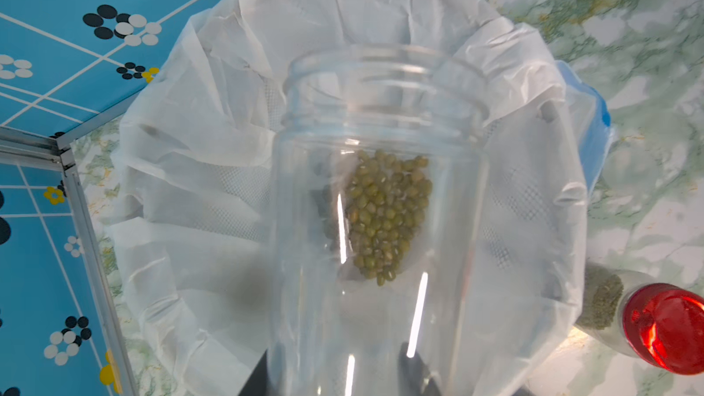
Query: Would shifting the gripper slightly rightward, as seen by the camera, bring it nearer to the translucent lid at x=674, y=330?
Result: Yes.
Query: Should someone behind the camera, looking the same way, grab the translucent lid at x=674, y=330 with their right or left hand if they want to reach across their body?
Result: Left.
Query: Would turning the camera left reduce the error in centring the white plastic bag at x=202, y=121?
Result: Yes.
